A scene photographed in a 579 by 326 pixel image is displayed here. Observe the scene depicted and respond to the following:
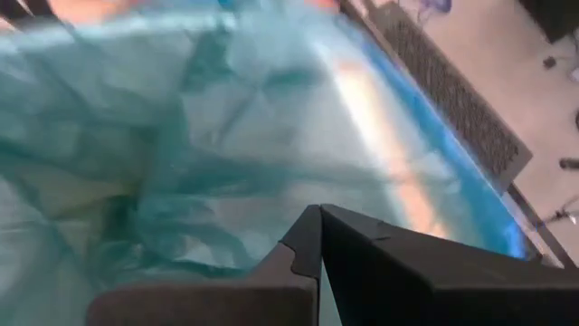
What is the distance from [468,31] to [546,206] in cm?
109.8

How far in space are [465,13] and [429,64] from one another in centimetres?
140.5

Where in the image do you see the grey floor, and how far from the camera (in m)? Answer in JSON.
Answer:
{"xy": [489, 45], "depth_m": 1.788}

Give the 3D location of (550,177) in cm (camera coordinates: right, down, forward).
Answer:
(142.2, 7.3, 158.4)

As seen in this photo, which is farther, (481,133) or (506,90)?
(506,90)

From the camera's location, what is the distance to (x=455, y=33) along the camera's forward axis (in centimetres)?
174.6

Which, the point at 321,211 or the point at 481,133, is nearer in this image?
the point at 321,211

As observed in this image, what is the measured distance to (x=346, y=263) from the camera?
0.06 metres

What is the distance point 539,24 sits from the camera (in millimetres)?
1937

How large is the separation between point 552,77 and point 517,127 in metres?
0.53

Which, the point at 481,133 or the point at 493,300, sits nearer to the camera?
the point at 493,300

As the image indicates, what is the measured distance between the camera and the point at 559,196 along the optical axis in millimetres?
1558

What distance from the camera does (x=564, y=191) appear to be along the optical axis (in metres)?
1.58

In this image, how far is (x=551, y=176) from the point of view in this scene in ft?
5.22

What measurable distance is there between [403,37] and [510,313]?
0.92m

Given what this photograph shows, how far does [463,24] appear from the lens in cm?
178.7

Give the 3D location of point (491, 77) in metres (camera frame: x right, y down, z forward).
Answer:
(1.188, -0.514, 1.711)

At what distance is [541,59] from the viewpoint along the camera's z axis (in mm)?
1855
